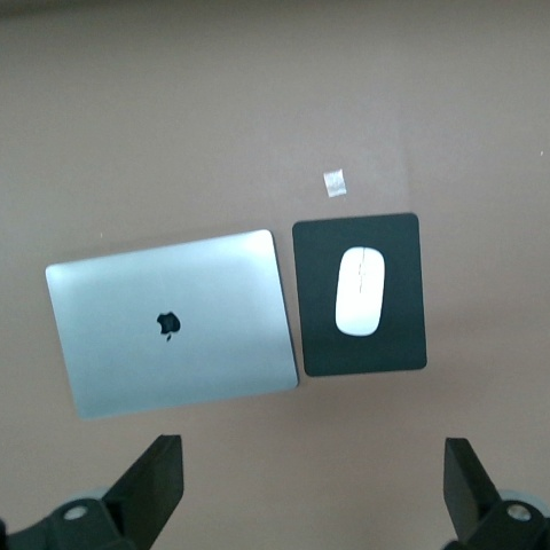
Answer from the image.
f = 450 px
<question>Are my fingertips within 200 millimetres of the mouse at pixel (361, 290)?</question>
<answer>no</answer>
